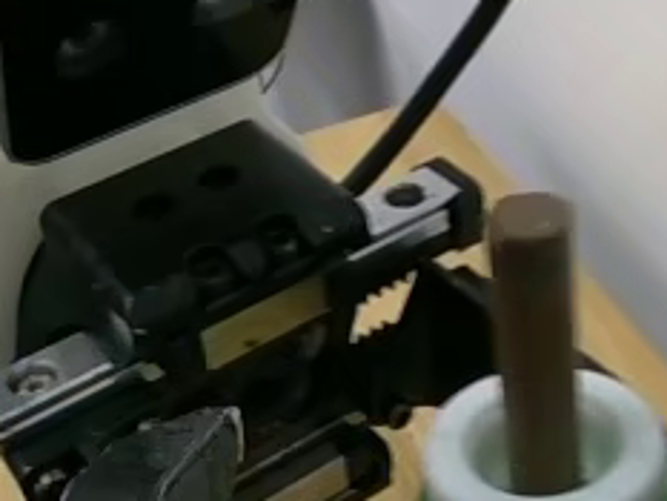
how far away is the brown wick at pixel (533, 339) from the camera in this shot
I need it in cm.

Looks like 9.7 cm.

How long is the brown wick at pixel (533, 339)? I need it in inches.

About 1.1 in.

